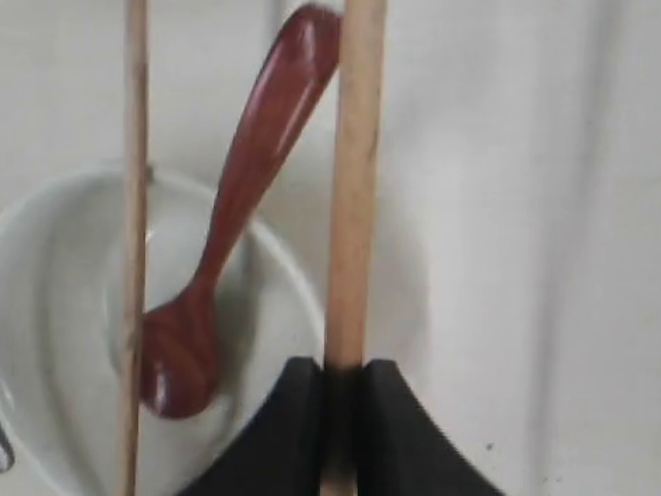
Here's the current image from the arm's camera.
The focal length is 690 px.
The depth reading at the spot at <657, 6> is 194 mm.
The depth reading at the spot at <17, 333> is 240 mm.
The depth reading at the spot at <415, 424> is 93 mm.
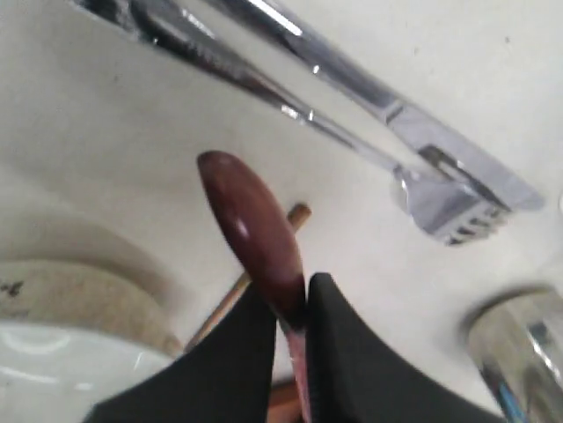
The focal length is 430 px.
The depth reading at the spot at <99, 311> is 145 mm.
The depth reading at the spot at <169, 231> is 174 mm.
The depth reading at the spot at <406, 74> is 148 mm.
